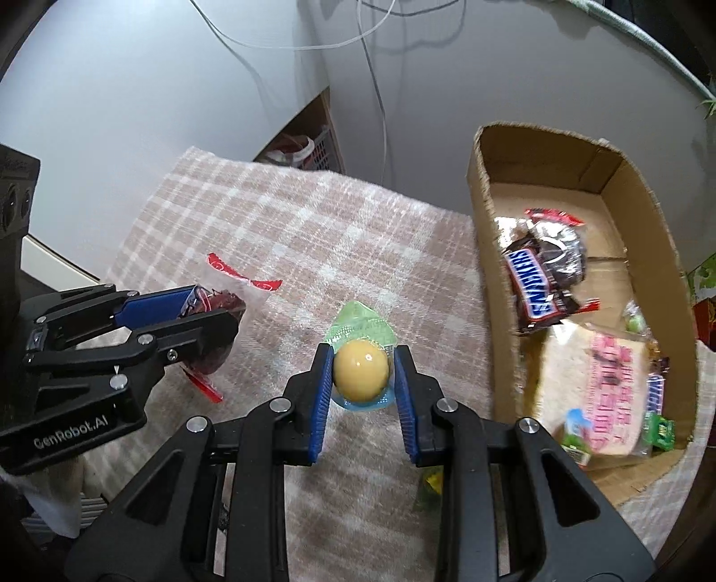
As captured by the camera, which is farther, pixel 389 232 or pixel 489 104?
pixel 489 104

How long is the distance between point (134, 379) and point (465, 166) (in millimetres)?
695

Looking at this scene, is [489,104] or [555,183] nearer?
[555,183]

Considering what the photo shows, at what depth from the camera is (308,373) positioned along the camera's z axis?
0.098 m

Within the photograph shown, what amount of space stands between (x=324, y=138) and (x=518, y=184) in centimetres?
60.5

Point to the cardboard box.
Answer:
(486, 251)

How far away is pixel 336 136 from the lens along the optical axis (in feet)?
2.318

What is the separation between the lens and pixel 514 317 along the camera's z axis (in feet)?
0.362

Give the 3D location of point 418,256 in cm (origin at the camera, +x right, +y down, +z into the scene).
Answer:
(4.3, -1.9, 19.8)

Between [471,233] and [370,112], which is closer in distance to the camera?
[471,233]

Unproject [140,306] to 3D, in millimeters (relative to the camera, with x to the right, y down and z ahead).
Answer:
(-119, 13, 114)

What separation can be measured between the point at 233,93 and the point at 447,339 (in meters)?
0.479

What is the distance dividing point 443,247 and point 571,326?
108 mm

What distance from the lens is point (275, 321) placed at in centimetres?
19.4

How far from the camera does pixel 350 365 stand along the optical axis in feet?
0.361

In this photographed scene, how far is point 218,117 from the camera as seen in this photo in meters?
0.348

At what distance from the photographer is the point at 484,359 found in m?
0.164

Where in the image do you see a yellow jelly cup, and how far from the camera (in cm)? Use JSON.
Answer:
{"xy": [360, 375], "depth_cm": 10.8}

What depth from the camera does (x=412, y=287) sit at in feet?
0.624
